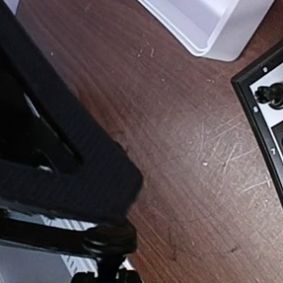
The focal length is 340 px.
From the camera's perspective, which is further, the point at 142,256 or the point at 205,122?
the point at 142,256

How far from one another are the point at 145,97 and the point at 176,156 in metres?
0.07

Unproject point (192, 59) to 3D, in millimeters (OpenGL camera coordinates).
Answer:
(45, 70, -283)

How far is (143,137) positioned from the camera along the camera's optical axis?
0.34 m

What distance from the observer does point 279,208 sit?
23.0 centimetres

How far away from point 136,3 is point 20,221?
10.84 inches

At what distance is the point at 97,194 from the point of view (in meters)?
0.08

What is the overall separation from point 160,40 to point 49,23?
0.25 metres

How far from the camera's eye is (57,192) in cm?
7.8

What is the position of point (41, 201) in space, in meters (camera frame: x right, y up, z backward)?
(-0.023, -0.014, -0.076)

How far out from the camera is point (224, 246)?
0.27m

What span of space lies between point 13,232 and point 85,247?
0.167 feet

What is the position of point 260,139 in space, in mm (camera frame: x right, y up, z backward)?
(83, 0, -223)

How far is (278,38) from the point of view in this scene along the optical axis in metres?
0.22

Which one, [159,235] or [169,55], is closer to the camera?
[169,55]

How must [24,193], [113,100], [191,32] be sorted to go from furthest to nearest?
1. [113,100]
2. [191,32]
3. [24,193]

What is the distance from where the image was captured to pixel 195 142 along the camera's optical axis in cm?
28.7

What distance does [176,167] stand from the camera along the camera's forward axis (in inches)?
12.02

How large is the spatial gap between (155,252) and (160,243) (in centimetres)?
1.4

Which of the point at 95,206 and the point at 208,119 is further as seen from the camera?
the point at 208,119

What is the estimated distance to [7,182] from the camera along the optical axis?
0.08 m

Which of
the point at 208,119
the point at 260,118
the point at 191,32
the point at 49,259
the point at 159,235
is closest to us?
the point at 260,118
